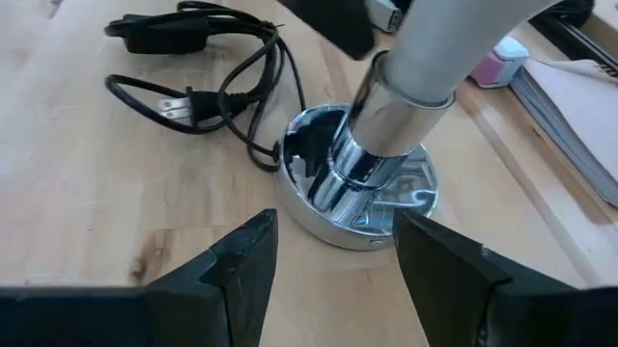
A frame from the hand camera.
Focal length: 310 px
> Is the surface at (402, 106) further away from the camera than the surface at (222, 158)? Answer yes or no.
no
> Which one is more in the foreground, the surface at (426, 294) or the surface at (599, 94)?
surface at (426, 294)
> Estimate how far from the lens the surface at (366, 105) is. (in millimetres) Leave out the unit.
133
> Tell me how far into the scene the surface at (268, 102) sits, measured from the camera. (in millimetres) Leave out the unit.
228
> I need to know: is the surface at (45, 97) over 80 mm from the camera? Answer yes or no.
yes
